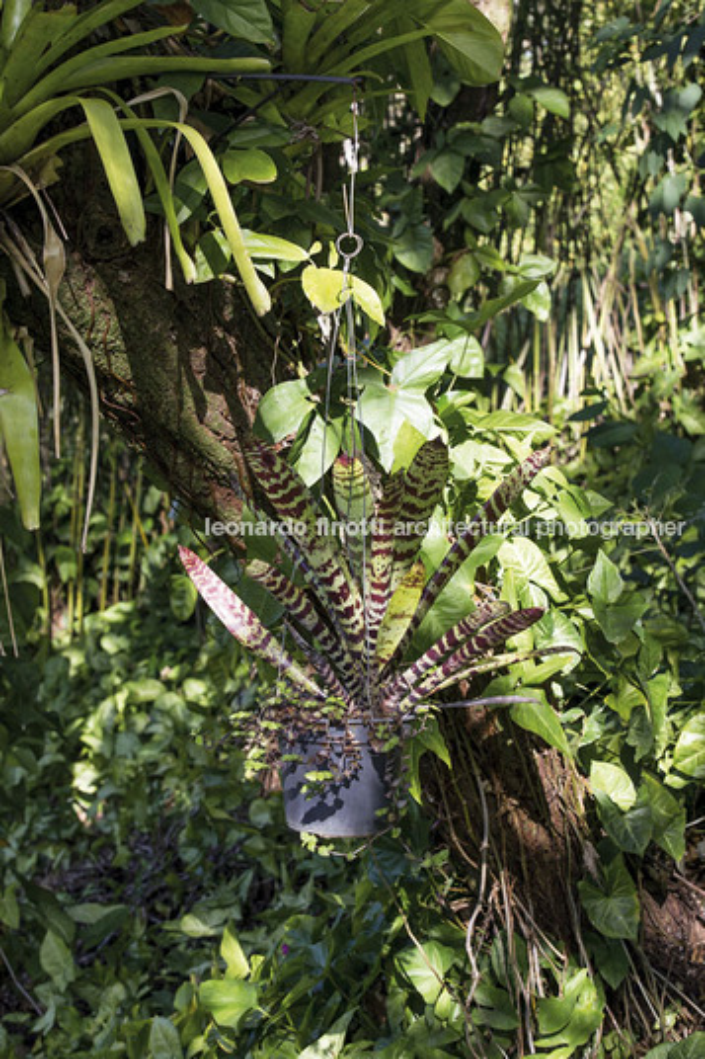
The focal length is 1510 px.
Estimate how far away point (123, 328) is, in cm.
217.7
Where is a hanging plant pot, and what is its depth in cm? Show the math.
Location: (338, 781)
Endpoints: (285, 805), (399, 755)
Apparent span = √((399 - 285)² + (805 - 755)²) = 124 px
Actual span ≈ 17.4 cm
Depth = focal length · actual span / apparent span = 1510 · 17.4 / 124 = 211.9 cm
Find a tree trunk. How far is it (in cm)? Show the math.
Location: (158, 354)
Endpoints: (64, 204), (245, 488)
Apparent span = √((245 - 64)² + (488 - 204)²) = 337 px
Actual span ≈ 49.4 cm
Depth = focal length · actual span / apparent span = 1510 · 49.4 / 337 = 221.3 cm
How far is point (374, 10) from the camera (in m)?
2.133
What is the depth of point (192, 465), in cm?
225.5
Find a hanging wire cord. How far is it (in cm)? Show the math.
Location: (350, 352)
Endpoints: (356, 80), (368, 702)
Apparent span = √((368 - 356)² + (702 - 80)²) = 622 px
Actual span ≈ 93.3 cm
Depth = focal length · actual span / apparent span = 1510 · 93.3 / 622 = 226.5 cm
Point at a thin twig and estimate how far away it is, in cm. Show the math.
Location: (480, 886)
Endpoints: (469, 1008), (472, 755)
Apparent span = √((472 - 469)² + (1008 - 755)²) = 253 px
Actual span ≈ 39.2 cm
Depth = focal length · actual span / apparent span = 1510 · 39.2 / 253 = 234.0 cm
